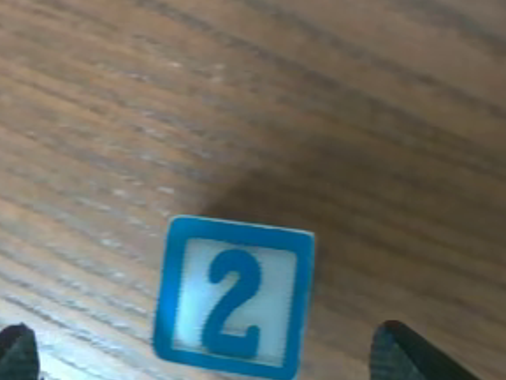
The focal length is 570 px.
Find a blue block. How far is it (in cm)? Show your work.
Location: (234, 292)
Endpoints: (223, 370), (244, 224)
Span in pixels = sqrt((244 - 223)^2 + (370 - 224)^2) = 148 px
Real span ≈ 2.9 cm
Depth = focal length * real span / span in pixels = 570 * 2.9 / 148 = 11.2 cm
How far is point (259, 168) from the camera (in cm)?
14.5
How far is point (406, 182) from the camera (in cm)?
14.1
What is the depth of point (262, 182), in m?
0.145
